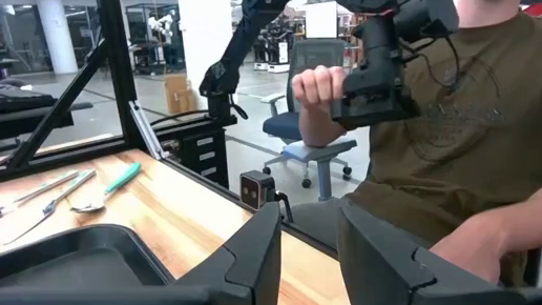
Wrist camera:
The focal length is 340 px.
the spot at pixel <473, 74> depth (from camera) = 49 centimeters.
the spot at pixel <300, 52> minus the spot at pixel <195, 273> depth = 236 centimeters.
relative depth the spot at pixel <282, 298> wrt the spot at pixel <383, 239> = 23 centimeters.
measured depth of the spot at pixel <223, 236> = 41 centimeters.
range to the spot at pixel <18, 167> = 62 centimeters.
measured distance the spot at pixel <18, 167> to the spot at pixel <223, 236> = 46 centimeters.
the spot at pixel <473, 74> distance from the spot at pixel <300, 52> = 202 centimeters.
